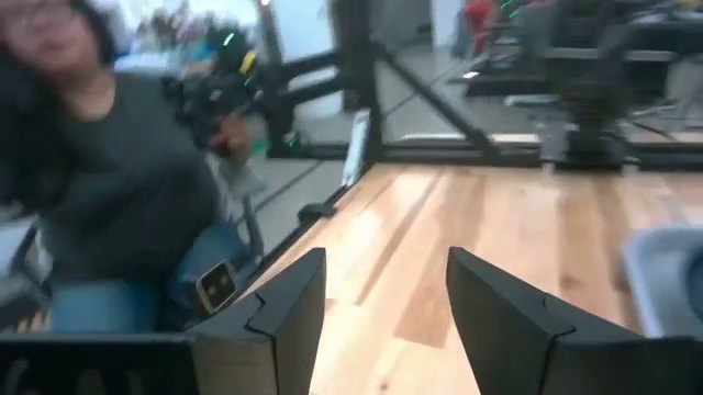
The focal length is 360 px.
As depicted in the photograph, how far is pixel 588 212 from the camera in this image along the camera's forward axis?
18.00 inches

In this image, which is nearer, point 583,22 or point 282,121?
point 583,22

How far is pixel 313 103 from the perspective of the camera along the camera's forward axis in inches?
29.22

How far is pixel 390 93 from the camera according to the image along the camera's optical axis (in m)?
0.66

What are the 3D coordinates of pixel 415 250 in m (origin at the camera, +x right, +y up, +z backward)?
(0.077, -0.062, -0.436)

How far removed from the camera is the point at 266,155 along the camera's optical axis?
2.702 ft

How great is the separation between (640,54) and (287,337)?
0.47 meters

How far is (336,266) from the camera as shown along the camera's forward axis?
16.97 inches

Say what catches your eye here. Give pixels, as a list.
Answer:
- seated person (99, 187)

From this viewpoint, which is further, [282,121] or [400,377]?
[282,121]

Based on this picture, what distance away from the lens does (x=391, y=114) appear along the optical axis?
680 millimetres

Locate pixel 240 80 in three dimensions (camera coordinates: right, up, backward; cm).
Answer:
(-21.9, 23.2, -69.1)

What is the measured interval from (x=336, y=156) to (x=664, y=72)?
0.53 metres

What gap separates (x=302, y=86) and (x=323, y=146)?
0.13 m

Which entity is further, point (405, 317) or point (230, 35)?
point (230, 35)

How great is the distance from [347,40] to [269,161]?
0.33 m

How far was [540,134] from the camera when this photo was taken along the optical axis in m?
0.64

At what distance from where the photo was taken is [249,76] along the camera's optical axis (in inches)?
27.83
